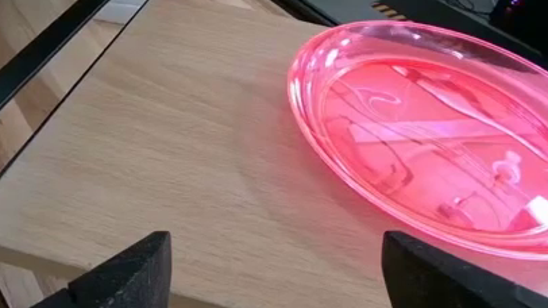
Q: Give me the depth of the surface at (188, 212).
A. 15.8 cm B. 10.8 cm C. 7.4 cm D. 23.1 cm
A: A
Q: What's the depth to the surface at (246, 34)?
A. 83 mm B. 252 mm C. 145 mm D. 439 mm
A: B
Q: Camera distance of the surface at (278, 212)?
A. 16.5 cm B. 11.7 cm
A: A
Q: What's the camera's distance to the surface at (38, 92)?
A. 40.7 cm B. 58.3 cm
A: A
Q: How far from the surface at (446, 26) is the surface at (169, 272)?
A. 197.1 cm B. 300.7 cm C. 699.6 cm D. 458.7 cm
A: B
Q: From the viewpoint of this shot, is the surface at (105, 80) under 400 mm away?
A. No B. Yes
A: B
